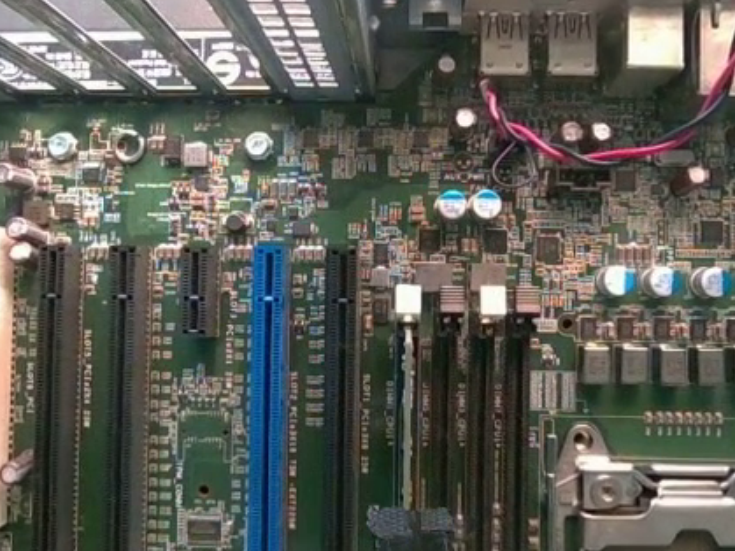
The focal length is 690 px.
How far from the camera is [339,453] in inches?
7.55

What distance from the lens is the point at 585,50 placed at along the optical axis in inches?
7.04

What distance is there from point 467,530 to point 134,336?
0.108 meters

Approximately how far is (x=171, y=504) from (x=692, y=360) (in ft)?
0.500

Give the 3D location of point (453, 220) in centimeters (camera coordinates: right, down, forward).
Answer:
(2.4, -1.6, 19.3)

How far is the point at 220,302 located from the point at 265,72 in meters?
0.066

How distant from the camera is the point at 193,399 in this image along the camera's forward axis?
0.656 ft

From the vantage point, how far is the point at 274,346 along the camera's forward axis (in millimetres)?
191

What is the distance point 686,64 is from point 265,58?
0.343 ft

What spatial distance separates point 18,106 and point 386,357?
0.132 metres

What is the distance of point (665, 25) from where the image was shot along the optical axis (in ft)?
0.547

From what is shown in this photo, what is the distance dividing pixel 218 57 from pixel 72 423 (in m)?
0.113

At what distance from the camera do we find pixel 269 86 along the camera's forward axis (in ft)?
0.634

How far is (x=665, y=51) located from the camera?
16.7 centimetres

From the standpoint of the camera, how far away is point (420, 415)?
19.5cm

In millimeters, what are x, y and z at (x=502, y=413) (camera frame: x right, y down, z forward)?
(38, 38, 194)

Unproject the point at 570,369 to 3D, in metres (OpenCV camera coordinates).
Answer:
(0.057, 0.026, 0.194)

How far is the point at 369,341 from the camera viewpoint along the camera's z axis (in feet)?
0.646
